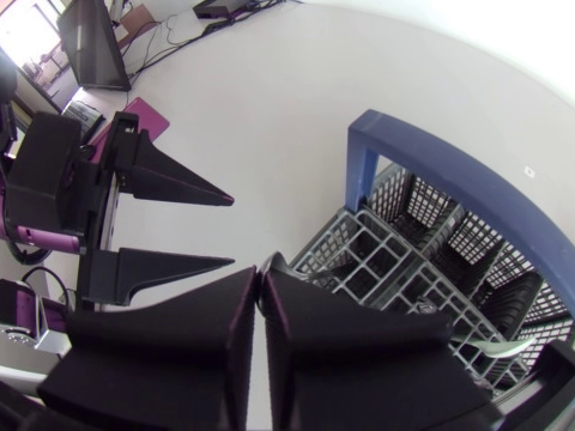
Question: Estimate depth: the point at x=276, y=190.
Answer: 36.1 centimetres

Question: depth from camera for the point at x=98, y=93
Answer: 74.4 centimetres

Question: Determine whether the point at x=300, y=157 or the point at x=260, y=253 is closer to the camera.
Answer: The point at x=260, y=253

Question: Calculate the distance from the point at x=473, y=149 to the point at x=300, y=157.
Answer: 25.5 centimetres

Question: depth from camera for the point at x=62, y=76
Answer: 282.3 centimetres

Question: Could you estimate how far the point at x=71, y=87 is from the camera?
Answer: 286.4 centimetres

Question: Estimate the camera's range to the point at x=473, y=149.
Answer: 31.0 centimetres

